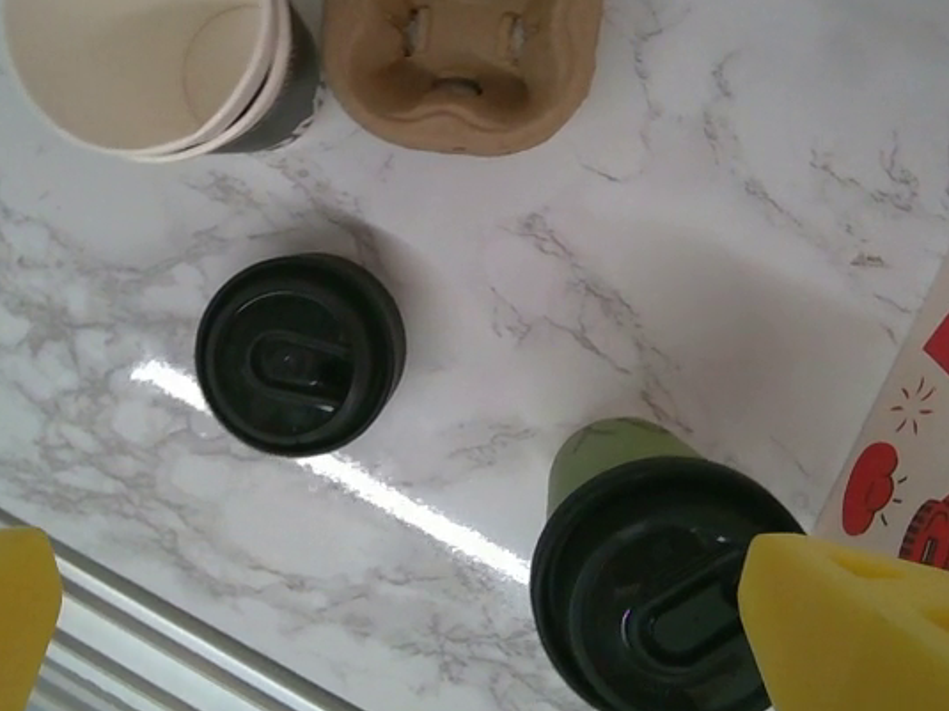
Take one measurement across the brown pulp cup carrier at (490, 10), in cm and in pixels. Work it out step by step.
Real span ≈ 10.5 cm
Edges: (323, 10), (602, 10)
Span in pixels = 602 - 323 = 279 px
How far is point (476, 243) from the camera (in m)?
0.326
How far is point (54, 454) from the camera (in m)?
0.370
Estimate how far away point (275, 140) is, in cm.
29.1
